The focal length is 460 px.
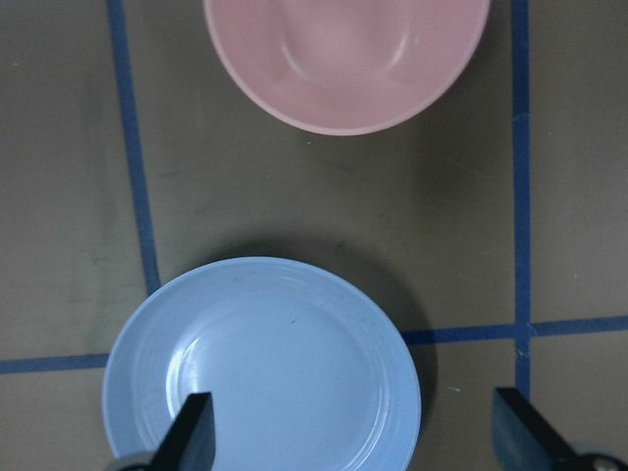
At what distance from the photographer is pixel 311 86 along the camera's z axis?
26.7cm

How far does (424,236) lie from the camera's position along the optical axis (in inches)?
11.50

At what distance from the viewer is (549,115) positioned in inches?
10.95

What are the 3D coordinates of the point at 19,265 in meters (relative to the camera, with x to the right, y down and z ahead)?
(-0.197, 0.020, 0.301)

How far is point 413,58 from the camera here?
260mm

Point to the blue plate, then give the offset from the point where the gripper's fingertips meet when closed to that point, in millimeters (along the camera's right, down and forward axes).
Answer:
(263, 364), offset (-47, 28, 143)

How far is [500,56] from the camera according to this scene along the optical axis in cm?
27.3

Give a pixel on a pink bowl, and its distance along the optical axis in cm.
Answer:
(343, 59), 27.0 cm

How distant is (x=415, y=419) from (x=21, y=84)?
32.4 cm

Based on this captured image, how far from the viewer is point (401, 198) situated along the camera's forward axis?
28.9 centimetres

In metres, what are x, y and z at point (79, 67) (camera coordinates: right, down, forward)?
(-0.145, -0.104, 0.280)

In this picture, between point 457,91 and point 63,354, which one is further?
point 63,354

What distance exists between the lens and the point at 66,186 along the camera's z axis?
11.48 inches

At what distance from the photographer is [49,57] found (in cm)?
27.9

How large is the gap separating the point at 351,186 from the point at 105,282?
174 millimetres

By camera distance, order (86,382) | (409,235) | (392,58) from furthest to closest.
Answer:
(86,382) > (409,235) > (392,58)

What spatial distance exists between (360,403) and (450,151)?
0.574 ft

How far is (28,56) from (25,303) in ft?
0.523
